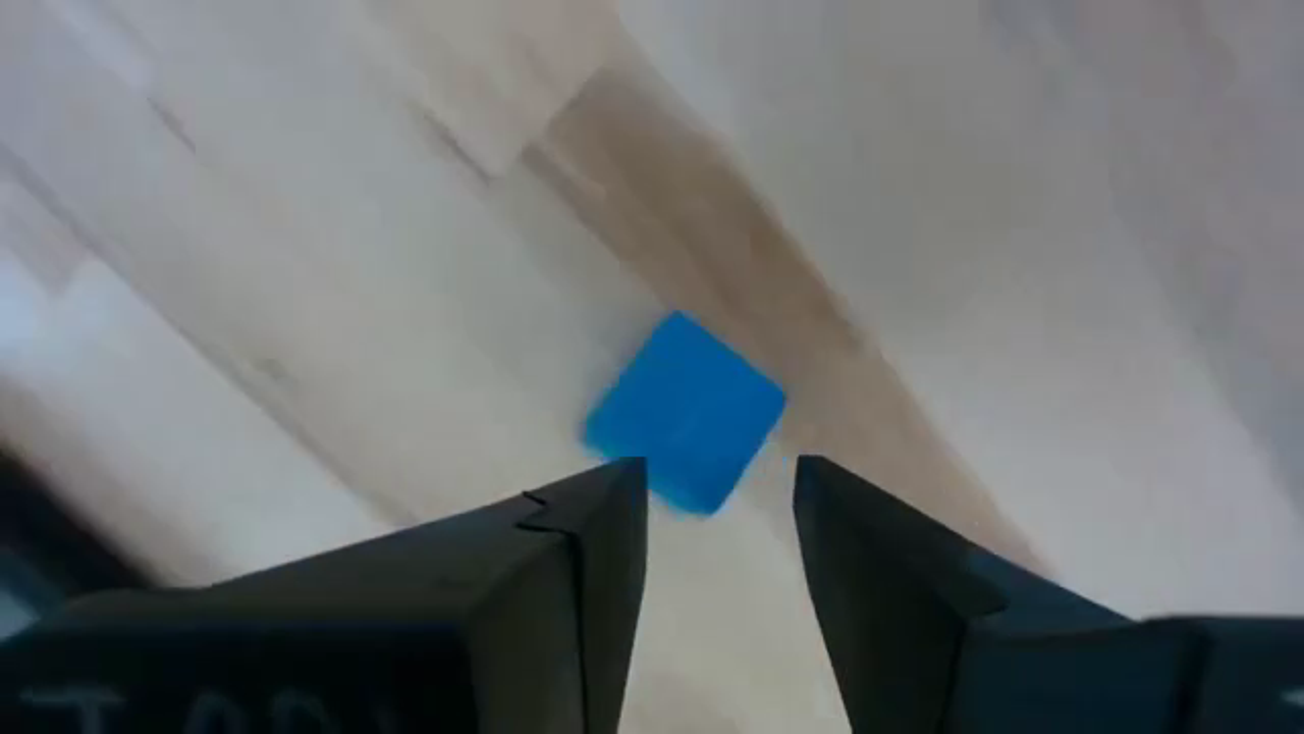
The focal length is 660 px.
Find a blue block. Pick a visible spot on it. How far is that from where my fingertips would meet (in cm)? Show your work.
Where the fingertips would meet: at (719, 489), depth ≈ 11.0 cm
Blue block: at (687, 410), depth ≈ 13.4 cm
Ahead = object depth - fingertip depth = 13.4 - 11.0 = 2.4 cm
Right of the fingertips ≈ -0.4 cm
Down from the fingertips ≈ -1.2 cm
Total distance = √(ahead² + right² + down²) = √(2.4² + (-0.4)² + (-1.2)²) = 2.7 cm
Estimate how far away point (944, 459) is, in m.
0.133
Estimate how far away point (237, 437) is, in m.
0.174
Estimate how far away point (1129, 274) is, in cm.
11.2
